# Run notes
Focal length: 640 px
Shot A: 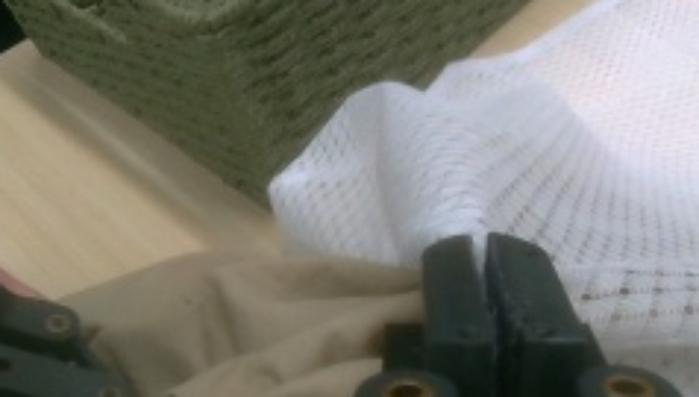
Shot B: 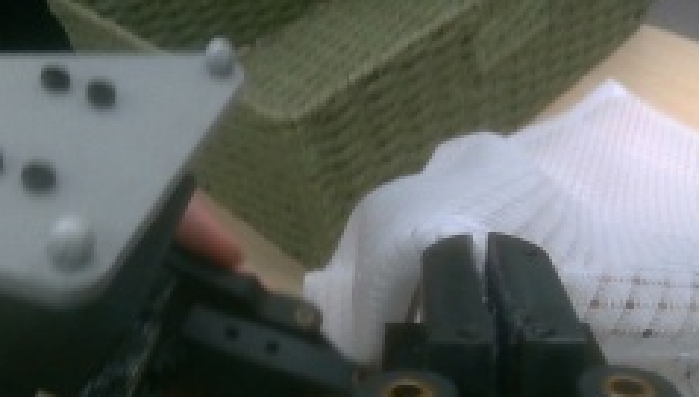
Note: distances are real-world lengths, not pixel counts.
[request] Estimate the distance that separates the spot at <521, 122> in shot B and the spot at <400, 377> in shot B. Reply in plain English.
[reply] approx 39.8 cm
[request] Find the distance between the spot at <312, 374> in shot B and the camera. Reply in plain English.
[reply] Around 16.3 cm.
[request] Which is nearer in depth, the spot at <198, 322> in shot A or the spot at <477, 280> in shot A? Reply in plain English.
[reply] The nearer one is the spot at <477, 280> in shot A.
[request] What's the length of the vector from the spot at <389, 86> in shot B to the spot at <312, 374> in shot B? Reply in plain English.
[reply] I get 21.5 cm.
